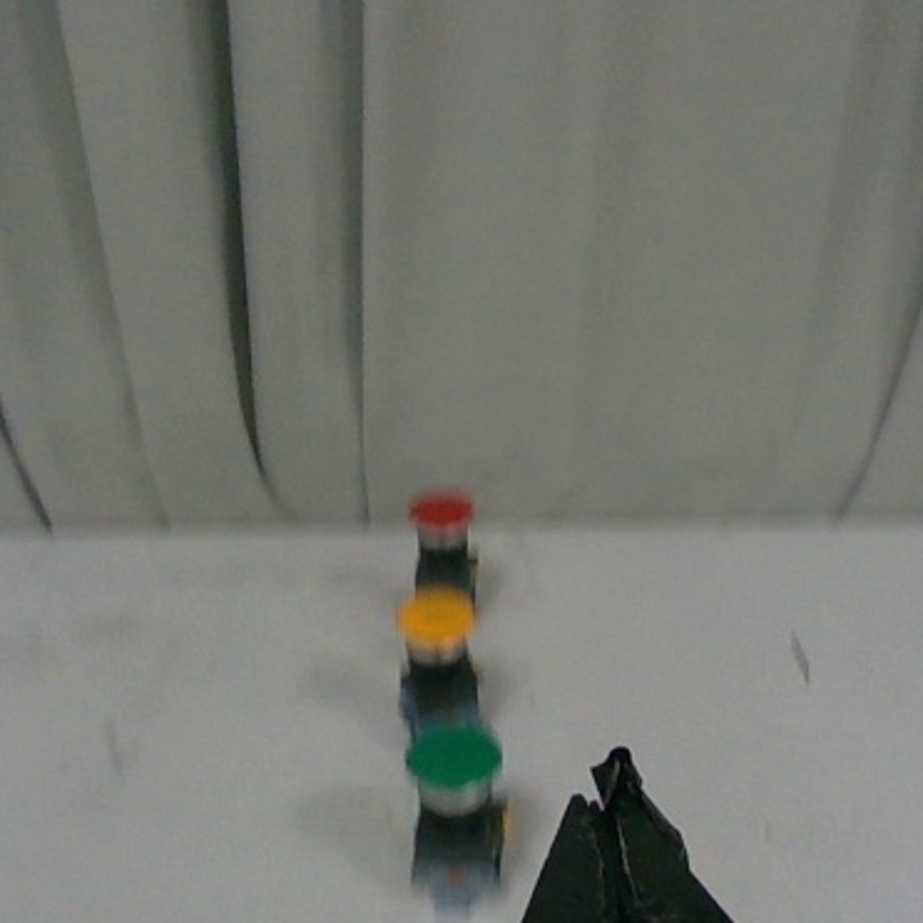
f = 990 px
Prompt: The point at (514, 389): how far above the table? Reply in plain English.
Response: Its height is 4.2 inches.

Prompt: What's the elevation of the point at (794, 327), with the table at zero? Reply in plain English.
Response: Its height is 5.8 inches.

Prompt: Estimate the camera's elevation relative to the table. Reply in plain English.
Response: The camera is at 13.4 inches.

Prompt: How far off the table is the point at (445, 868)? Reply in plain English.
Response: Its height is 1.3 inches.

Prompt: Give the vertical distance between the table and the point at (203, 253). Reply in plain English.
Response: It's 7.8 inches up.

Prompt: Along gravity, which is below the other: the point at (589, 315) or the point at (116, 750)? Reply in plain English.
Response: The point at (116, 750) is lower.

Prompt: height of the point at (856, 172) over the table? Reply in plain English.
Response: It's 9.3 inches up.

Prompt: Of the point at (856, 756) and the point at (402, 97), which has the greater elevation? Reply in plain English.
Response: It's the point at (402, 97).

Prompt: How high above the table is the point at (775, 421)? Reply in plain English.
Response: Its height is 3.2 inches.

